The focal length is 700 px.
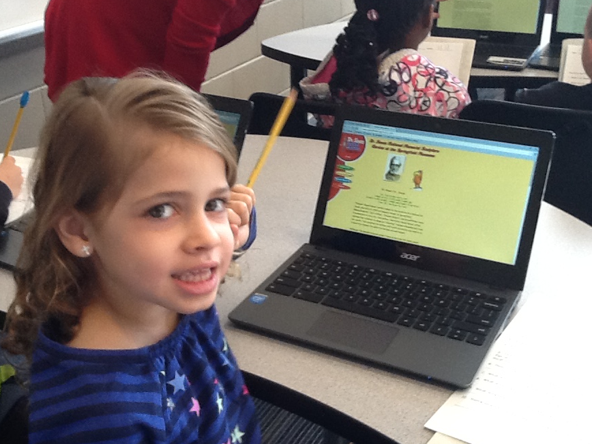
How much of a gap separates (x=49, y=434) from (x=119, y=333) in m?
0.14

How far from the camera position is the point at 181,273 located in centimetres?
77

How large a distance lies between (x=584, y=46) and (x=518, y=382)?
152 centimetres

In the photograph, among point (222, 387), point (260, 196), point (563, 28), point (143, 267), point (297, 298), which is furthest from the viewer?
point (563, 28)

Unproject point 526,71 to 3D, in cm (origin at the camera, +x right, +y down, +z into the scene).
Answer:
(83, -54, 254)

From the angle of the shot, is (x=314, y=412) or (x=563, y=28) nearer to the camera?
(x=314, y=412)

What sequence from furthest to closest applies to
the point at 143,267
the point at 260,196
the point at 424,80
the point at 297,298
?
the point at 424,80 → the point at 260,196 → the point at 297,298 → the point at 143,267

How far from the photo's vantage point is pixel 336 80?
2.08 metres

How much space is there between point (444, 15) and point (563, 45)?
605mm

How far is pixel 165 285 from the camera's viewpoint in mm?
764

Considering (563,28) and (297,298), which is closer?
(297,298)

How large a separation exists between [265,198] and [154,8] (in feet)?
1.86

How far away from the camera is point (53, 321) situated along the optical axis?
2.69 feet

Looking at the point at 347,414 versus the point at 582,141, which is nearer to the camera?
the point at 347,414

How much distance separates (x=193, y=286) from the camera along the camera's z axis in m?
0.77

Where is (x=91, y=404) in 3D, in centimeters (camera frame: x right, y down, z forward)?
(-22, 19, 74)

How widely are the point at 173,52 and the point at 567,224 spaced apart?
937mm

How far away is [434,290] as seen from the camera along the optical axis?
1085 mm

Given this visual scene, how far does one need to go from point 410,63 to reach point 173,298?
1.43m

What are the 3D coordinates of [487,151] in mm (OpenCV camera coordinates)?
(299, -110, 1100)

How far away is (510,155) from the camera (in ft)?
3.56

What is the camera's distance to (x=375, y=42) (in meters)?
2.06

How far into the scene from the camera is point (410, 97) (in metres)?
2.02
